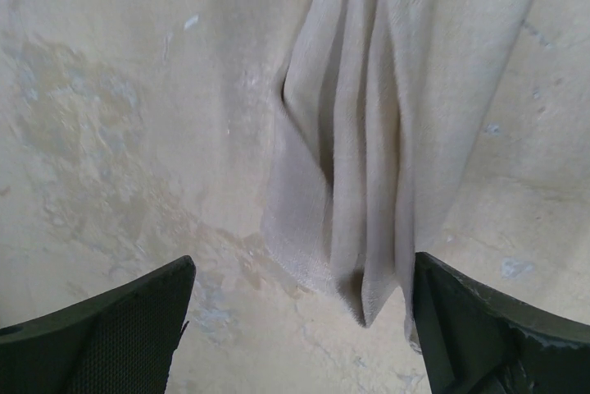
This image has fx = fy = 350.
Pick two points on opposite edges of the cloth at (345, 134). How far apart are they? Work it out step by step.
Actual size: about 9.4 cm
Edge pixels: (275, 111), (461, 172)
Size in pixels = sqrt((461 - 275)^2 + (172 - 111)^2) = 196 px
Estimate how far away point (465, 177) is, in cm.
17.9
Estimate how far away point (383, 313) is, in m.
0.236
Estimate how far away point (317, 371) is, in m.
0.279
